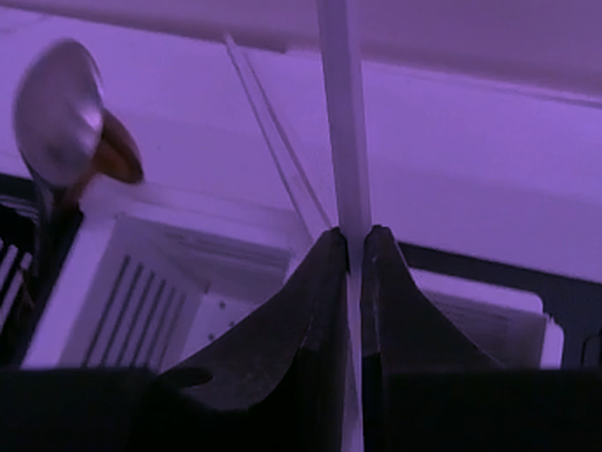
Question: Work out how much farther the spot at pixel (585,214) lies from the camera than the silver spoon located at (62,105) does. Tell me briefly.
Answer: 13.7 centimetres.

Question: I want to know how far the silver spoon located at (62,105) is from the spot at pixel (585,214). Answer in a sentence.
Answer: It comes to 27.6 centimetres.

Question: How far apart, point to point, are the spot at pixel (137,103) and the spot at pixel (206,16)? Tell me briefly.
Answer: About 7.3 centimetres.

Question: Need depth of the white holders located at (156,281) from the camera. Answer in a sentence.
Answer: The camera is 32.5 centimetres from the white holders located at (156,281).

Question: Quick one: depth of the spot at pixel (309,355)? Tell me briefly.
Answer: About 8.4 centimetres from the camera.

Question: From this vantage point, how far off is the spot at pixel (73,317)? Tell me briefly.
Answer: About 27.1 centimetres from the camera.

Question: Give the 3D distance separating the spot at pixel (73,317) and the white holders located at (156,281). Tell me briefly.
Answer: Just about 5.8 centimetres.

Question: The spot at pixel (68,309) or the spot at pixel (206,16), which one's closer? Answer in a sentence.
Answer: It looks like the spot at pixel (68,309) is nearer.

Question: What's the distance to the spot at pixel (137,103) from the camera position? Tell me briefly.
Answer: Somewhere near 46.1 centimetres.

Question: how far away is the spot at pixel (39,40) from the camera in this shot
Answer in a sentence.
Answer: The spot at pixel (39,40) sits about 49.8 centimetres away.

